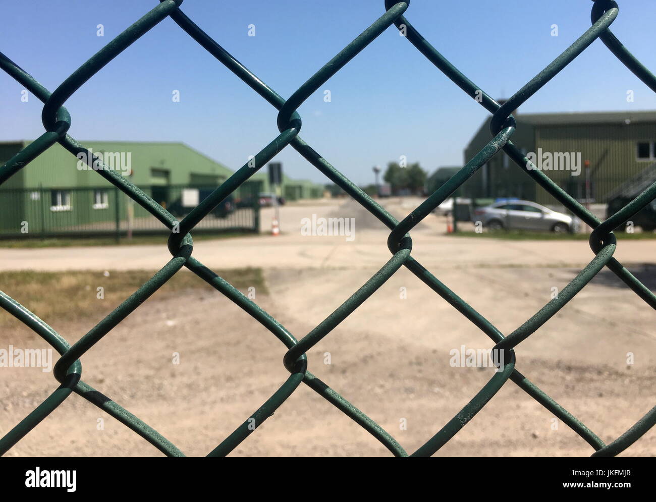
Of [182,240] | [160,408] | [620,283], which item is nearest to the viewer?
[182,240]

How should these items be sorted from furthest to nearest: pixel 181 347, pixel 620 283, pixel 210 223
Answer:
pixel 210 223, pixel 620 283, pixel 181 347

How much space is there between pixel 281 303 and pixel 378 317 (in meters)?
1.68

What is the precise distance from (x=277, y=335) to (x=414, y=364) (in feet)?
13.9

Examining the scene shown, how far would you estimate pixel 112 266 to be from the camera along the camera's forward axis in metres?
12.1

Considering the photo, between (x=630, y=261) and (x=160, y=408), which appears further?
(x=630, y=261)

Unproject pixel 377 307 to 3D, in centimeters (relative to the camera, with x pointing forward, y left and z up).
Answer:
(717, -65, -74)

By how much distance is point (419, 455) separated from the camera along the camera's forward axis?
2.74ft

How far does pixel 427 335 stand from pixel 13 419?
386 centimetres

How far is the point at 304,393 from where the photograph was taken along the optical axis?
4121 millimetres

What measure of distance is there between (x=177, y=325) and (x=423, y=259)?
7.28m

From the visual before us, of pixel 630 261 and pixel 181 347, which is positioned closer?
pixel 181 347

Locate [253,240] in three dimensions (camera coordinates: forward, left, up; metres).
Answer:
(19.31, 2.66, 0.38)

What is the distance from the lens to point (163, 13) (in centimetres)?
74

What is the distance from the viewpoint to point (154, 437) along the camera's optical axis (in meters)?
0.78

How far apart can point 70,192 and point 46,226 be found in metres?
1.61

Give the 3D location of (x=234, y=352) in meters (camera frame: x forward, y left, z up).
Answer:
(5.25, 0.90, -0.98)

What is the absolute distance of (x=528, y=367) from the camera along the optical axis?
4.70 meters

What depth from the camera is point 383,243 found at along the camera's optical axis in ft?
56.4

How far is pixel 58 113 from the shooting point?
2.36 feet

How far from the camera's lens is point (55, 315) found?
6.91 meters

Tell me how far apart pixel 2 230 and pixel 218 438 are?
70.4ft

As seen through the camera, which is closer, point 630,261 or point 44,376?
point 44,376
